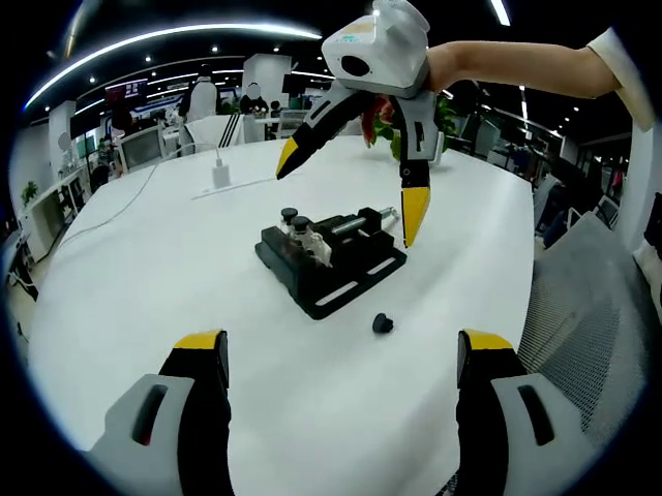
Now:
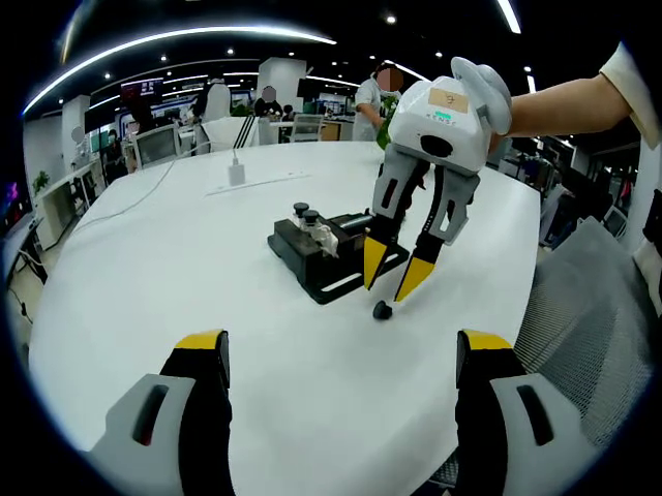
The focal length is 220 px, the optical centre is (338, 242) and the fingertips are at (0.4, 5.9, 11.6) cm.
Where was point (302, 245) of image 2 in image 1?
[293, 255]
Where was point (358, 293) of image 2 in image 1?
[355, 305]
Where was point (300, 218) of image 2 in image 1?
[289, 225]
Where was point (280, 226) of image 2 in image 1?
[268, 235]
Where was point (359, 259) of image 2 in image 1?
[354, 267]
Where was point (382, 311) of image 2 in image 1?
[382, 325]
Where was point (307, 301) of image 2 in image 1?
[301, 316]
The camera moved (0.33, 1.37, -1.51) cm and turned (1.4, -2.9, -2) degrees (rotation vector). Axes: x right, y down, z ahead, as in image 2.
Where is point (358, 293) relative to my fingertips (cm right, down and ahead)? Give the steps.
In image 1: (355, 305)
Lens distortion: small
With the camera's turn undone = (355, 305) rotated by (-1.4, 2.9, 2) degrees = (364, 312)
Parallax in y = 312 - 293 = 19 px
Pixels from centre = 312 - 242 = 70 px
Depth = (focal length * move down - pixels from centre * move ahead) / parallax = (220 * 1.37 - 70 * (-1.51)) / 19 = (301.4 - (-105.7)) / 19 = 407.1 / 19 = 21.4 cm
Right of the camera ≈ 2.0 cm
Down from the camera ≈ 5.2 cm
From the fingertips = (right, down, depth) - fingertips = (2.0, 5.2, 21.4) - (0.4, 5.9, 11.6) = (1.6, -0.7, 9.8) cm
Between the fingers? no
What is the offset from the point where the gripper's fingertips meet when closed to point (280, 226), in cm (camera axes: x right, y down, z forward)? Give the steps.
In image 1: (268, 235)
Lens distortion: small
With the camera's turn undone = (268, 235) rotated by (-1.4, 2.9, 2) degrees = (280, 238)
Parallax in y = 238 - 226 = 12 px
Pixels from centre = 238 - 242 = -4 px
Depth = (focal length * move down - pixels from centre * move ahead) / parallax = (220 * 1.37 - (-4) * (-1.51)) / 12 = (301.4 - 6.04) / 12 = 295.36 / 12 = 24.6 cm
Right of the camera = (x - centre x) * depth / focal length = (280 - 338) * 24.6 / 220 = -6.5 cm
Down from the camera = (y - centre y) * depth / focal length = (226 - 242) * 24.6 / 220 = -1.8 cm
From the fingertips = (right, down, depth) - fingertips = (-6.5, -1.8, 24.6) - (0.4, 5.9, 11.6) = (-6.9, -7.7, 13.0) cm
Between the fingers? no
